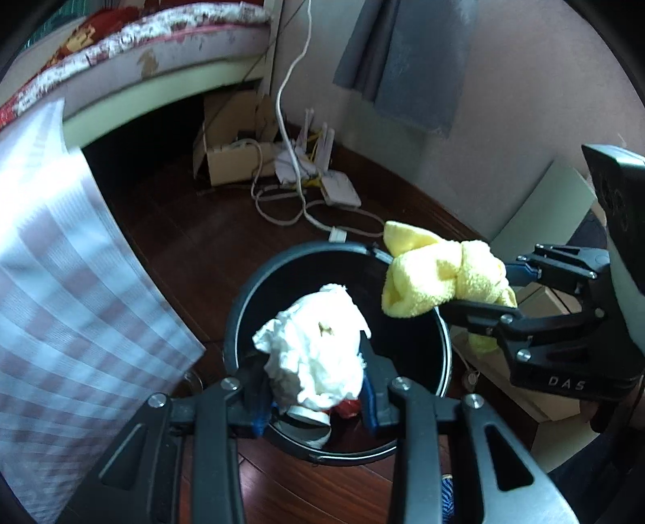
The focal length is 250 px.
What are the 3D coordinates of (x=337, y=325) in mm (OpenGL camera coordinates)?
(5, -23, -90)

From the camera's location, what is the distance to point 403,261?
0.134 meters

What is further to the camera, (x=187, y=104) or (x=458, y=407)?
(x=187, y=104)

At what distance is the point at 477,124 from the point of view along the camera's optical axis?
1.569ft

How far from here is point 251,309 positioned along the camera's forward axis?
25.2 centimetres

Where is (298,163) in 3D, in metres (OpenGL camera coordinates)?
(-0.072, 0.309, -0.727)

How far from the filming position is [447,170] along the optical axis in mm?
621

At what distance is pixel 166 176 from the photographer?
2.218 feet

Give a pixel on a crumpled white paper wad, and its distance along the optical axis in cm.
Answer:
(318, 355), 7.8 cm

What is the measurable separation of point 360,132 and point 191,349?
768 millimetres

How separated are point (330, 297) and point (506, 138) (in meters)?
0.670

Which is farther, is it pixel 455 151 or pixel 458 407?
pixel 455 151

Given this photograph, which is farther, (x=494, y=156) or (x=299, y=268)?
(x=494, y=156)

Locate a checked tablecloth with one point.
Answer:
[59, 282]

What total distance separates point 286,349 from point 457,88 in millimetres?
535

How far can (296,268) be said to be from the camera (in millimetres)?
288

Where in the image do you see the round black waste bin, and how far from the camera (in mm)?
(242,307), 230 mm

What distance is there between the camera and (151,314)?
0.385 feet

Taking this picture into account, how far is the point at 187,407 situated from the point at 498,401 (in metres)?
0.687

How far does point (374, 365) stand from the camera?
0.087 meters
